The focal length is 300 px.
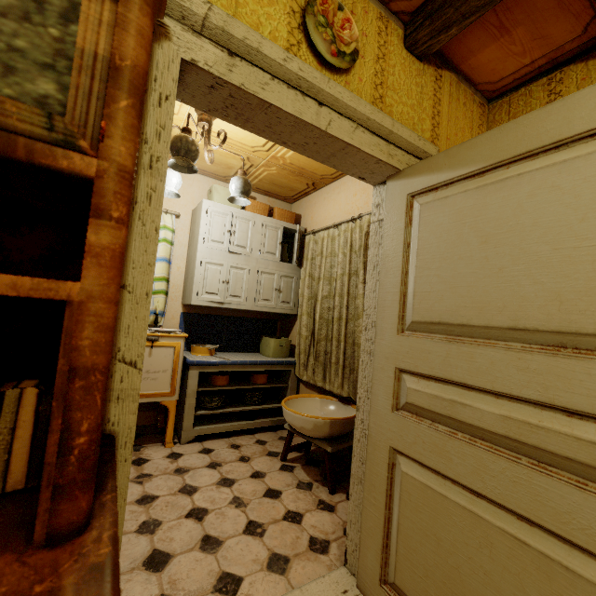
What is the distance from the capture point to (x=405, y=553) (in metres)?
1.27

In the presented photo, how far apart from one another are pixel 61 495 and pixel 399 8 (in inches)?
87.9

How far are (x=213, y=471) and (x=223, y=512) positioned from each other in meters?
0.52

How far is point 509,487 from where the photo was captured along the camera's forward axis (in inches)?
38.7

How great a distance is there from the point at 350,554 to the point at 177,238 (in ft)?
10.6

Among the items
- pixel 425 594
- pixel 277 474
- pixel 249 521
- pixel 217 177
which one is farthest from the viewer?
pixel 217 177

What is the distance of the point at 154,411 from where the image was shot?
3312 mm

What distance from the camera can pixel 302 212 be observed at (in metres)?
4.00

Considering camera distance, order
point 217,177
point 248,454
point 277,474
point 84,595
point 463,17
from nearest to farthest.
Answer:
point 84,595 < point 463,17 < point 277,474 < point 248,454 < point 217,177

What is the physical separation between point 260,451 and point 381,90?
2.99m

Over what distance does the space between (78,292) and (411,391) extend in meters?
1.29

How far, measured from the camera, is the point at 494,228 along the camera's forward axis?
1.11m

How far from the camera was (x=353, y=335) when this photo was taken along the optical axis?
2.70m

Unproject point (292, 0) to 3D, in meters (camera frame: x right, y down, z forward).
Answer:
(-0.02, -1.21, 1.21)

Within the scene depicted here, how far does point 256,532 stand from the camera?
71.6 inches

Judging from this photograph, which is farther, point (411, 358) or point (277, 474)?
point (277, 474)

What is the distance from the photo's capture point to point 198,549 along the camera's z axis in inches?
64.9

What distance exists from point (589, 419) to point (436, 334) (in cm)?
53

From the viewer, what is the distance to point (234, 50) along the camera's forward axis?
104 cm

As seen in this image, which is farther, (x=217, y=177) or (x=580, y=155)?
(x=217, y=177)

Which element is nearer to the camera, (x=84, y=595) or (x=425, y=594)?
(x=84, y=595)

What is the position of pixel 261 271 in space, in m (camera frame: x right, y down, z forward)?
(-0.43, -0.31, 3.48)

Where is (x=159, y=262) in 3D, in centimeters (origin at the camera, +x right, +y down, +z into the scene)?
(-150, -39, 322)
